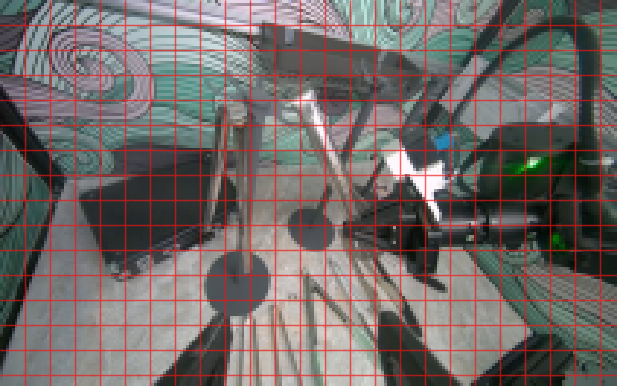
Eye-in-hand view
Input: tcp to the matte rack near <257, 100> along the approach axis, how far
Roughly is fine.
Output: around 16 centimeters
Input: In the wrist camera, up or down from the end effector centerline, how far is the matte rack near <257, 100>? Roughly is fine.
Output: up 7 centimeters
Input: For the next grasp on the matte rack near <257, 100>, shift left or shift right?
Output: left
